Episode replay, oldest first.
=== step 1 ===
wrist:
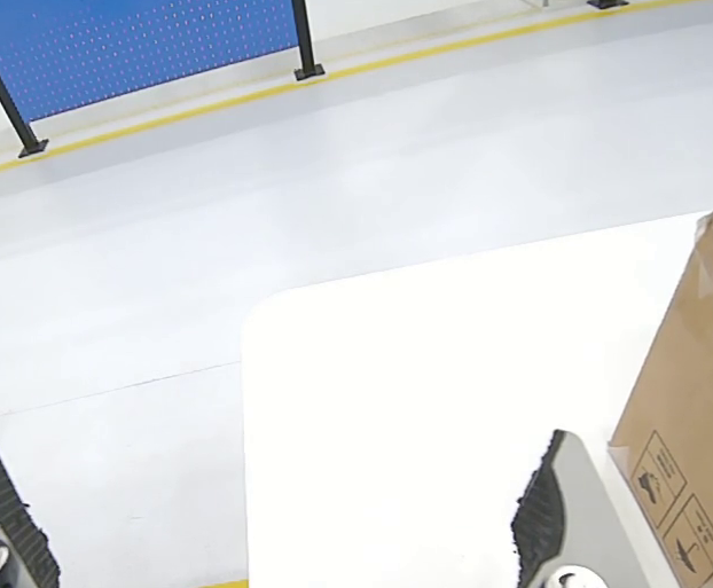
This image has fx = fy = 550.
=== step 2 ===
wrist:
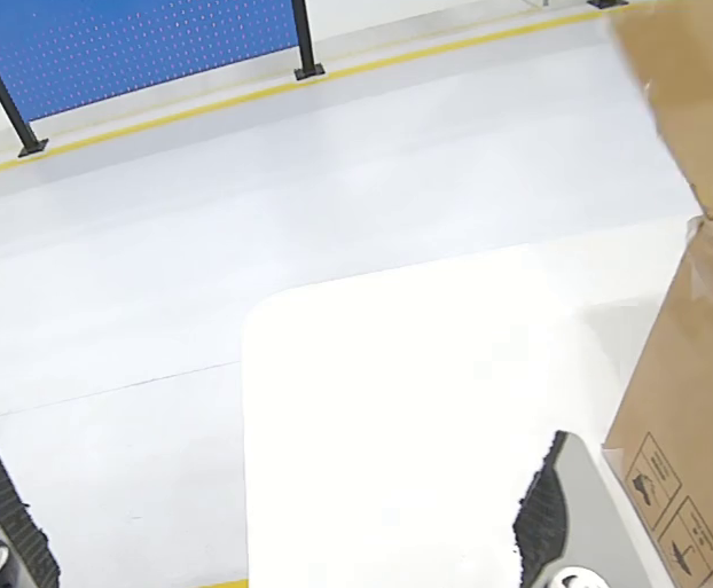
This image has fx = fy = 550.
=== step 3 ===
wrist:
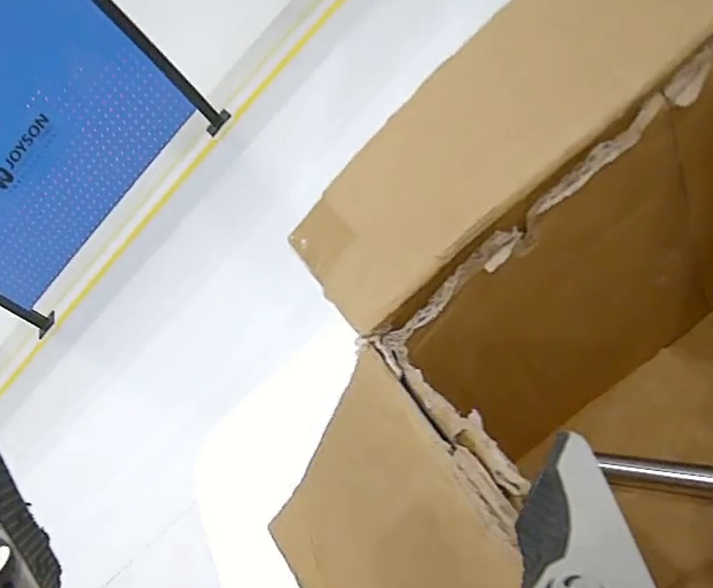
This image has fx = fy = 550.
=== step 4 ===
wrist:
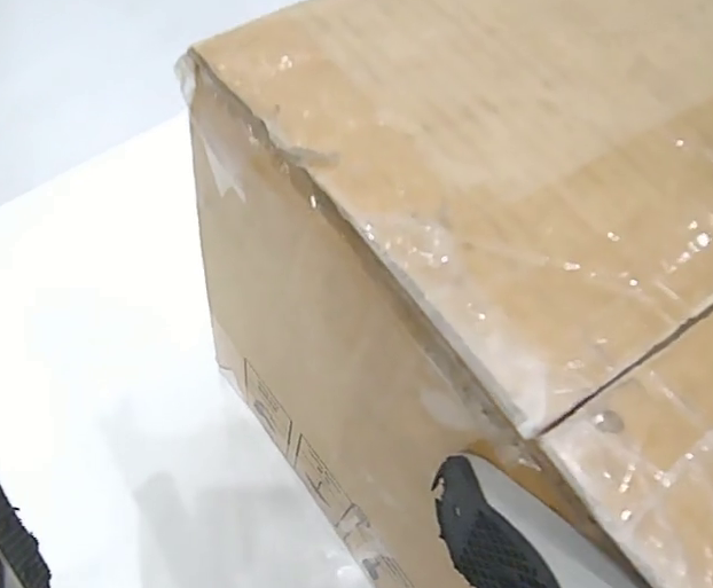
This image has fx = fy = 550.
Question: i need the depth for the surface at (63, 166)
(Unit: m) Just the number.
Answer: 1.198

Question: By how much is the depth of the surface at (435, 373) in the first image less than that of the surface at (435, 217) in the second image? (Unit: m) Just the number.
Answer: 1.420

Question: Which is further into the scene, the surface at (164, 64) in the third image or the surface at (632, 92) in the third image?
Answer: surface at (164, 64) in the third image

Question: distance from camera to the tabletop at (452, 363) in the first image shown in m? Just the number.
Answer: 0.419

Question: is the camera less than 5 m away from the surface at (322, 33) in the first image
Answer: yes

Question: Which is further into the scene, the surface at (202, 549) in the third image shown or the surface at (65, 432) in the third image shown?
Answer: surface at (65, 432) in the third image shown

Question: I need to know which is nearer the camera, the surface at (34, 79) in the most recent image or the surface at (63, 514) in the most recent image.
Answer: surface at (63, 514) in the most recent image

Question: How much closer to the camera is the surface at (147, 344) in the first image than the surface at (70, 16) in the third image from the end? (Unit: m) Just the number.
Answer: 0.960

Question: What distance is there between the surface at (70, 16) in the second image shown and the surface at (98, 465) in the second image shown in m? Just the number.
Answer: 2.150

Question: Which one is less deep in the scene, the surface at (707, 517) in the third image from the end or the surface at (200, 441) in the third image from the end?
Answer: surface at (707, 517) in the third image from the end

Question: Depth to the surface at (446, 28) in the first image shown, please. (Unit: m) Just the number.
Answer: 3.006

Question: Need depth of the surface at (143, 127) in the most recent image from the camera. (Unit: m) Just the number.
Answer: 1.301

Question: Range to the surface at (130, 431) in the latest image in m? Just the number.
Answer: 0.245

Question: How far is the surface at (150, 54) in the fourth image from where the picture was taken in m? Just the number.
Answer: 1.450

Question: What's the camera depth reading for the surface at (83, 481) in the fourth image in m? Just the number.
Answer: 0.228

